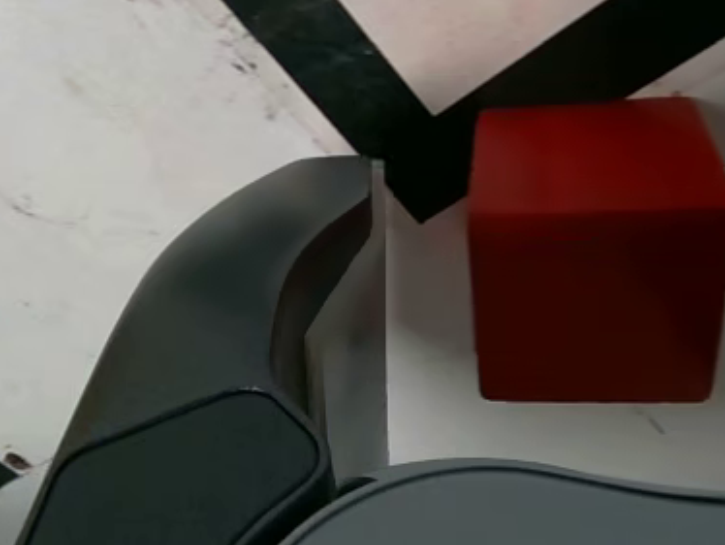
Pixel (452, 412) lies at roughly 198 millimetres from the camera.
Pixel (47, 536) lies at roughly 66 millimetres from the camera.
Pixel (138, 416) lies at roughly 75 millimetres from the camera.
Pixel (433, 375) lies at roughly 190 millimetres from the camera.
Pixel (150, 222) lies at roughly 176 millimetres from the camera.
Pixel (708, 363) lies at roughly 119 millimetres from the camera.
